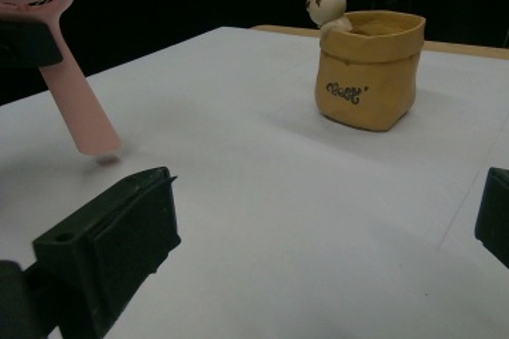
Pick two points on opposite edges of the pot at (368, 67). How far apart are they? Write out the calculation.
Actual size ≈ 7.3 cm
Opposite edges: (319, 59), (414, 74)
Size in the image = √((414 - 319)² + (74 - 59)²) = 96 px
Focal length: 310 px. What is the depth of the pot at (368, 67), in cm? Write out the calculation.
Distance from the camera = focal length × actual size / size in the image = 310 × 7.3 / 96 = 23.6 cm
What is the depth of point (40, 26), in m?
0.171
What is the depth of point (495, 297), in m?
0.135
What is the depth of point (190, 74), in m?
0.401
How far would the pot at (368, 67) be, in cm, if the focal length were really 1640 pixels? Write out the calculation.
Distance from the camera = focal length × actual size / size in the image = 1640 × 7.3 / 96 = 124.7 cm
